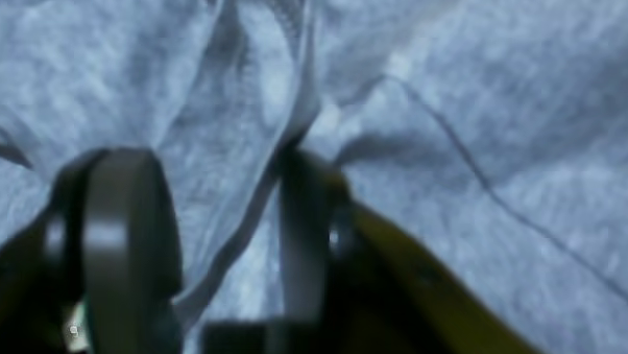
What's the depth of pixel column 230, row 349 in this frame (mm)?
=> 115mm
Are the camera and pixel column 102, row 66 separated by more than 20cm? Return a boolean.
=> false
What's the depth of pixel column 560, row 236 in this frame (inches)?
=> 5.2in
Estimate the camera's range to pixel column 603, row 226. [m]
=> 0.136m
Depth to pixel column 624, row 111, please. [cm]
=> 13.4cm
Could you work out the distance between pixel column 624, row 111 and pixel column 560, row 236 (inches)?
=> 1.1in
